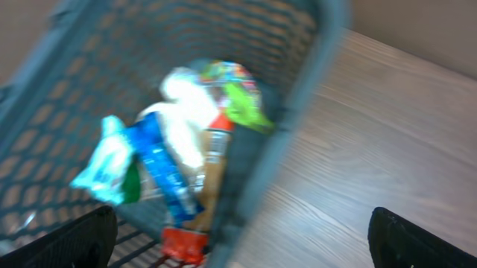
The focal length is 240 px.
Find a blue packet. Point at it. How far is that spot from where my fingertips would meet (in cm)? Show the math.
Where the fingertips would meet: at (236, 220), depth: about 9.5 cm
Blue packet: at (143, 132), depth: about 37.7 cm
Ahead = object depth - fingertip depth = 37.7 - 9.5 = 28.2 cm
Right of the fingertips: about -14.8 cm
Down from the fingertips: about -3.6 cm
Distance = sqrt(ahead^2 + right^2 + down^2) = sqrt(28.2^2 + (-14.8)^2 + (-3.6)^2) = 32.1 cm
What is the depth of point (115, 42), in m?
0.341
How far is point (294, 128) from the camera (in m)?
0.215
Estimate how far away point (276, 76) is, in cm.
44.3
